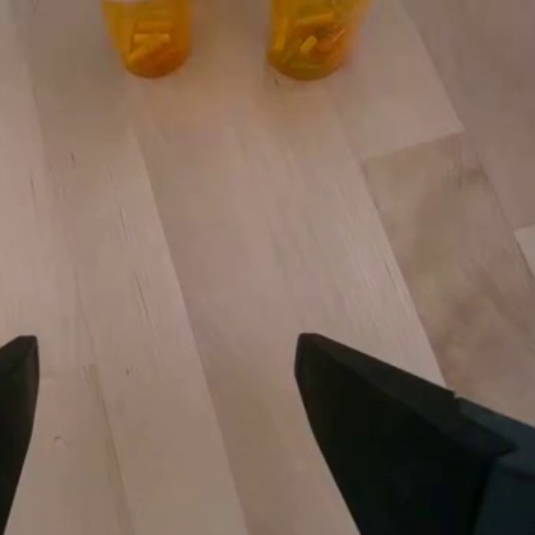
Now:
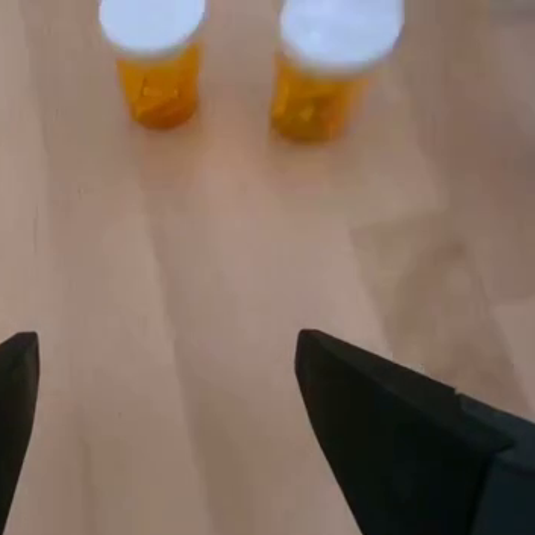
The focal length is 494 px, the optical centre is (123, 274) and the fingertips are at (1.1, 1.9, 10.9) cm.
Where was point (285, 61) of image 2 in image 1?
out of view
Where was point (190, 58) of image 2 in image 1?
out of view
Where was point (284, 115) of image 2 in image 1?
[283, 51]
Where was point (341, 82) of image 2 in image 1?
[340, 5]
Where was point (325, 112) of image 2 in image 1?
[325, 43]
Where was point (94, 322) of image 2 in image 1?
[103, 293]
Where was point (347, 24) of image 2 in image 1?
out of view
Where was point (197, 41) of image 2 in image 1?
out of view
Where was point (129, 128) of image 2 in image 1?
[123, 78]
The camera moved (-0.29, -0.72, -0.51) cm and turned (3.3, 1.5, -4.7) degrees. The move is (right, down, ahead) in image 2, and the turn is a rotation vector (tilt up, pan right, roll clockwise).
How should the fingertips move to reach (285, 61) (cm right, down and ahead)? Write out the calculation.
Match in image 1: out of view, so can't triangulate
Depth ≈ 20.3 cm
Right of the camera = (x − centre x) × depth ÷ focal length = (285 − 123) × 20.3 ÷ 494 = 6.7 cm
Down from the camera = (y − centre y) × depth ÷ focal length = (61 − 274) × 20.3 ÷ 494 = -8.8 cm
From the fingertips = (right, down, depth) − fingertips = (6.7, -8.8, 20.3) − (1.1, 1.9, 10.9) = (5.6, -10.7, 9.4) cm
Is that point where the fingertips would close? no
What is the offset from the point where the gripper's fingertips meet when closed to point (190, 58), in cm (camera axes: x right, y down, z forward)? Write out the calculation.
Match in image 1: out of view, so can't triangulate
Depth ≈ 21.5 cm
Right of the camera = (x − centre x) × depth ÷ focal length = (190 − 123) × 21.5 ÷ 494 = 2.9 cm
Down from the camera = (y − centre y) × depth ÷ focal length = (58 − 274) × 21.5 ÷ 494 = -9.4 cm
From the fingertips = (right, down, depth) − fingertips = (2.9, -9.4, 21.5) − (1.1, 1.9, 10.9) = (1.8, -11.3, 10.6) cm
Is that point where the fingertips would close? no
